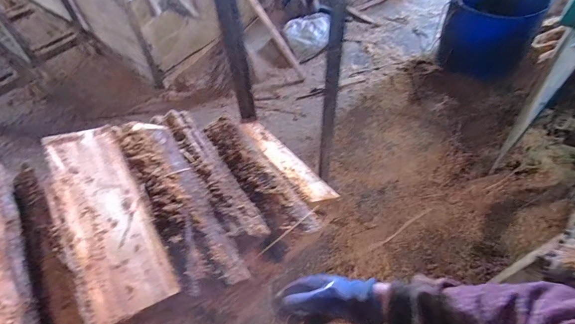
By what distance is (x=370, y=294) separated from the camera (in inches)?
17.55

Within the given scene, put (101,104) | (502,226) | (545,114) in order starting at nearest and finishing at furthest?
(502,226) → (545,114) → (101,104)

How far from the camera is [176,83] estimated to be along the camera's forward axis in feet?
6.760

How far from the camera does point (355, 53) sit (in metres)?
2.339

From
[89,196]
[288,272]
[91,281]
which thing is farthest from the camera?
[288,272]

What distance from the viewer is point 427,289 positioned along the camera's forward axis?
0.412 m

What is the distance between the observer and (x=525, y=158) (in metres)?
1.742

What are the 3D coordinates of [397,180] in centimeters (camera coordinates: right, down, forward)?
(59.8, 9.9, 169.4)

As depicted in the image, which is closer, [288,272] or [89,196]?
[89,196]

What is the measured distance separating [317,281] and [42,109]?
233.8 centimetres

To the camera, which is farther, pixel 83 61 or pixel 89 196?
pixel 83 61

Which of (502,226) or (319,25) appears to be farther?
(319,25)

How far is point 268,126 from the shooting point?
1.902m

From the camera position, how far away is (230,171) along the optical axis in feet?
2.837

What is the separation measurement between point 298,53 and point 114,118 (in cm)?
132.2

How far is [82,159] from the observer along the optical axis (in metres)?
0.717

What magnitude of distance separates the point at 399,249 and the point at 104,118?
6.397ft

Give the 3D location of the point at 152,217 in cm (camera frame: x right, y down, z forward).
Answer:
(-28.5, 11.7, 65.8)

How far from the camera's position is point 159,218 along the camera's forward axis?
25.96 inches

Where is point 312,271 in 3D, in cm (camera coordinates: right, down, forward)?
(10.5, 46.8, 133.2)

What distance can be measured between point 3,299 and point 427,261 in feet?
4.662

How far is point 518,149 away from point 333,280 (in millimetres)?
1800

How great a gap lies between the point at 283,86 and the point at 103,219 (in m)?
1.648
